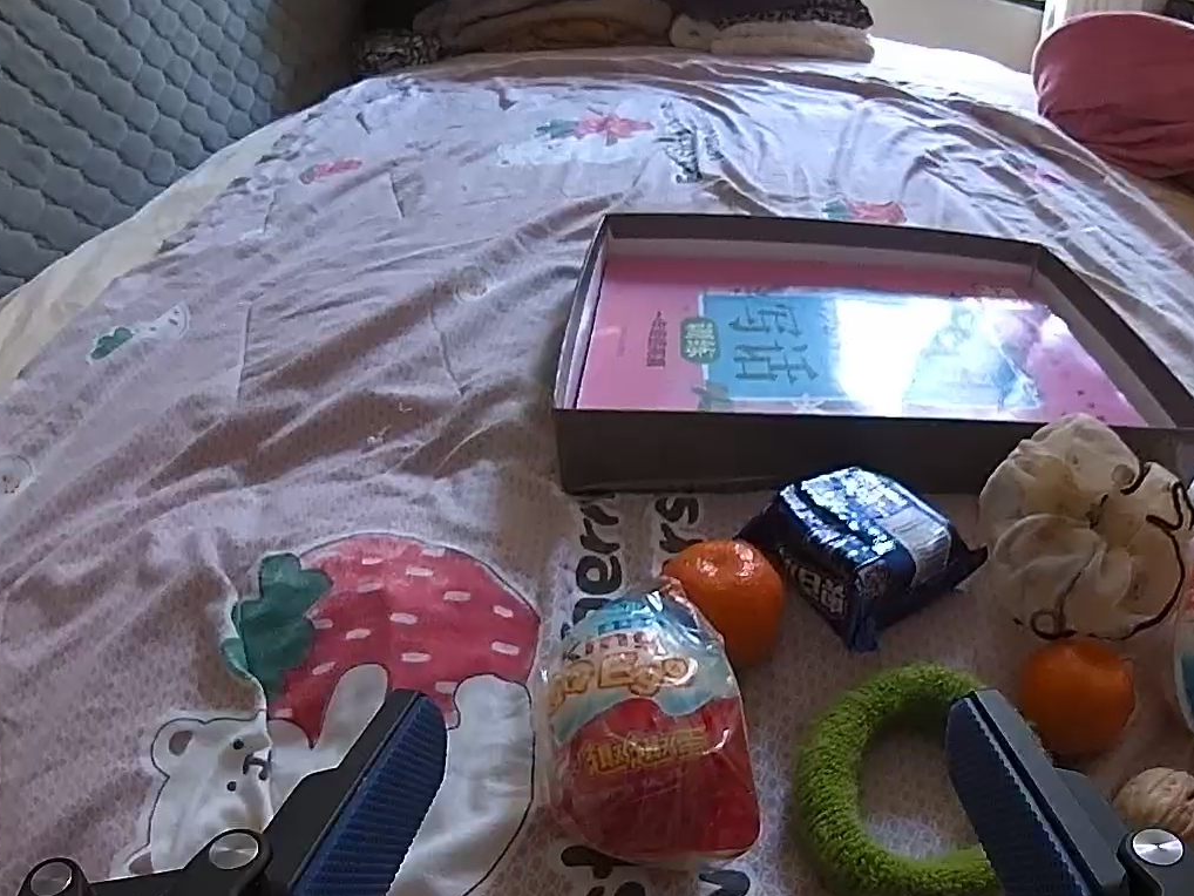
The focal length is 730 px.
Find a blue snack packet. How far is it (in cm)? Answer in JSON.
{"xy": [867, 552], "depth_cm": 21.9}
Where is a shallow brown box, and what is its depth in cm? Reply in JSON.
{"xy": [632, 447], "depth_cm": 27.4}
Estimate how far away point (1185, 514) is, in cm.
21.8
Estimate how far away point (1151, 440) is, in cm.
27.8
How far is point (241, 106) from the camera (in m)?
0.774
